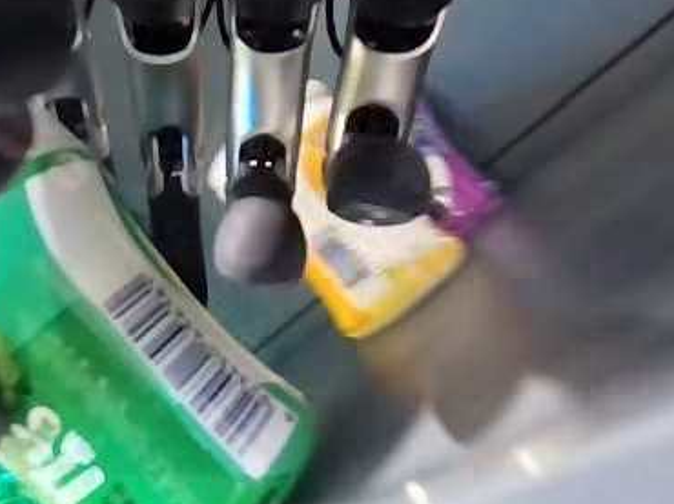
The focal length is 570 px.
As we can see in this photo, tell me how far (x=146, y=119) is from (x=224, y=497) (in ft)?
0.28

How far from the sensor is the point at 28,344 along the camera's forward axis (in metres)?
0.09

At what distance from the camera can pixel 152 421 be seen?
0.10 meters

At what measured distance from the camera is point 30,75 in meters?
0.06

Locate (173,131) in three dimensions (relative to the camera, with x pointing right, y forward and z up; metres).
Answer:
(-0.039, 0.136, 0.029)

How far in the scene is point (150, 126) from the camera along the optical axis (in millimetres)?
134

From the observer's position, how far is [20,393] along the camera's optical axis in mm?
92

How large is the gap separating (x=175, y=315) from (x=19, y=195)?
36 mm

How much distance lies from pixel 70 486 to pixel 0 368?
0.02 m

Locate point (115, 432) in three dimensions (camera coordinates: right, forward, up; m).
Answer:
(-0.039, 0.095, -0.032)

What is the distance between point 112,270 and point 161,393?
0.96 inches

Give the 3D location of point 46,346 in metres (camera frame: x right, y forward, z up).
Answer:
(-0.051, 0.093, -0.017)

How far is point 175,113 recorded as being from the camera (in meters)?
0.13

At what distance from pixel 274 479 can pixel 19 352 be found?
51 millimetres

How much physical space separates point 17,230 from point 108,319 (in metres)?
0.02

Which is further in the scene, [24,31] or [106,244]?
[106,244]

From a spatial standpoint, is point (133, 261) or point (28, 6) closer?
point (28, 6)

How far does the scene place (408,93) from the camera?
13.0 cm

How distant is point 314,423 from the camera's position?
0.367 feet

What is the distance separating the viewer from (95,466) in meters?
0.09
